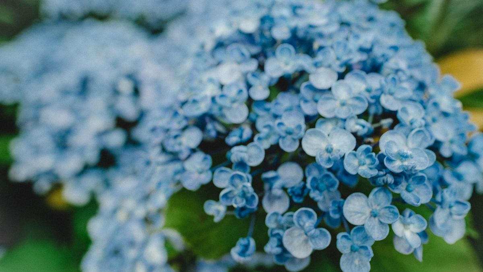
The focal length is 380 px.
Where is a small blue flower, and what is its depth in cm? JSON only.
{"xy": [372, 211], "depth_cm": 16.3}
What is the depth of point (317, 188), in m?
0.17
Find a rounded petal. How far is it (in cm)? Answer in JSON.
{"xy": [356, 208], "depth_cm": 16.4}
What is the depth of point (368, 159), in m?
0.16
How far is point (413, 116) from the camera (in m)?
0.18
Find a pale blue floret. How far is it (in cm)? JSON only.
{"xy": [449, 216], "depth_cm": 18.2}
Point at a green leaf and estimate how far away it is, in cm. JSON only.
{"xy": [205, 226], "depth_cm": 21.6}
